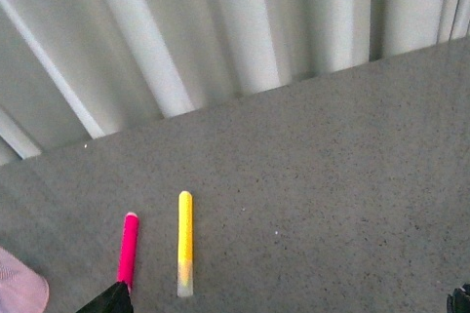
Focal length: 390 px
[request] How far ahead of your fingertips is the pink pen, counting only the way the gripper faces? Report lengths in centimetres. Format: JSON
[reply] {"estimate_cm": 28.9}
[request] Compared with the jaws, is the pink pen on the left or the right? Format: JSON
[reply] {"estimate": "left"}
